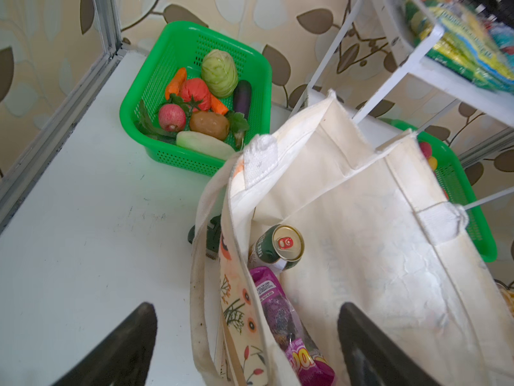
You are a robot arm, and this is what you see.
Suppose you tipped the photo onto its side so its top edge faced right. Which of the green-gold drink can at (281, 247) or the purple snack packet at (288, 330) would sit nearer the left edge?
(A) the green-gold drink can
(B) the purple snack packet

(B) the purple snack packet

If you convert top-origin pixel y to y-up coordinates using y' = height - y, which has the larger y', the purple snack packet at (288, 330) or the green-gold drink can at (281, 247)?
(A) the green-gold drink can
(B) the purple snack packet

(A) the green-gold drink can

